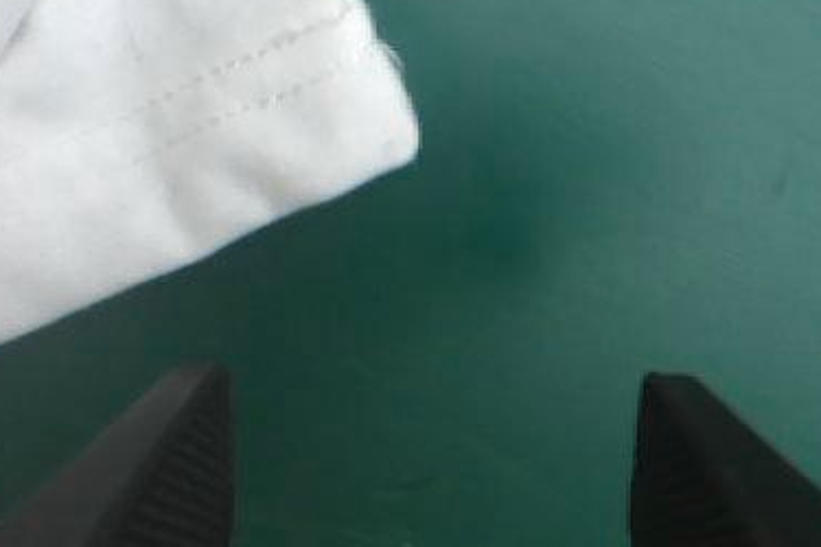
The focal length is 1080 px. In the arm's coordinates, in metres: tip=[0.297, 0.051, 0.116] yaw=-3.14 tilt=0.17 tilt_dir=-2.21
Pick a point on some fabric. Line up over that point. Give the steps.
Fabric: pixel (53, 44)
Going straight down, the gripper lands at: (405, 324)
Gap right in the image: about -0.046 m
Gap up in the image: about 0.042 m
Image right, in the arm's axes = (cos(yaw), sin(yaw)) = (cos(-3.14), sin(-3.14)) = (-1.000, -0.002)
Image up, in the arm's axes = (-sin(yaw), cos(yaw)) = (0.002, -1.000)
Move = gap right * image right + gap up * image up = -0.046 * (-1.000, -0.002) + 0.042 * (0.002, -1.000) = (0.046, -0.042) m
New position = tip + move = (0.297, 0.051) + (0.046, -0.042) = (0.343, 0.009) m
Length of the move = sqrt(0.046^2 + (-0.042)^2) = 0.062 m
Lined up already (within 0.02 m)? 0.062 >= 0.02, so no
